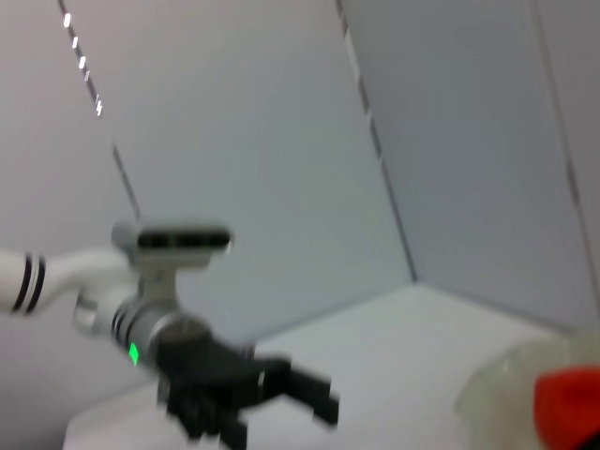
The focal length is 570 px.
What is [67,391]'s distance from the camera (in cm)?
84.5

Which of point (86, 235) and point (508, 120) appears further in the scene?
point (86, 235)

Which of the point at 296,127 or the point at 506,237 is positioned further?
the point at 296,127

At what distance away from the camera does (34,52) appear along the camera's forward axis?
0.786m

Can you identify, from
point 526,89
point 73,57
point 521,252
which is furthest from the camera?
point 73,57

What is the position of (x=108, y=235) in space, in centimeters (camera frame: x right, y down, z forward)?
(-29.3, 1.4, 84.3)

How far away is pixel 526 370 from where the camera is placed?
1.733 feet

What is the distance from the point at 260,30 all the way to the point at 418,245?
16.51 inches

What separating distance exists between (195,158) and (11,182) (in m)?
0.253

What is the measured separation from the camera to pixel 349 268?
955 millimetres

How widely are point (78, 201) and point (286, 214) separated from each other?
0.309 meters

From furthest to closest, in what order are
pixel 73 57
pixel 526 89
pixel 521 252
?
pixel 73 57, pixel 521 252, pixel 526 89

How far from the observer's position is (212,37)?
2.775ft

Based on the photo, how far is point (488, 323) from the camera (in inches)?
29.46

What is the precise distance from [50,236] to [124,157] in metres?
0.154

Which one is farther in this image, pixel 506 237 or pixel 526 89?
pixel 506 237

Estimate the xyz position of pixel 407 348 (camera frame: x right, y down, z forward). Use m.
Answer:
(0.132, 0.159, 0.743)

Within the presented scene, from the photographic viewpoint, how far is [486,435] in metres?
0.453

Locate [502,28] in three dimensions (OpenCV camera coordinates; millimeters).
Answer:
(204, -207, 598)

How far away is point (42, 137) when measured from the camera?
802 millimetres

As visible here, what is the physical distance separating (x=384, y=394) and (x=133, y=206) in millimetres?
456

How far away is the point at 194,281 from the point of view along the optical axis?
0.889 m

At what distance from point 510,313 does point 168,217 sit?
0.508 meters
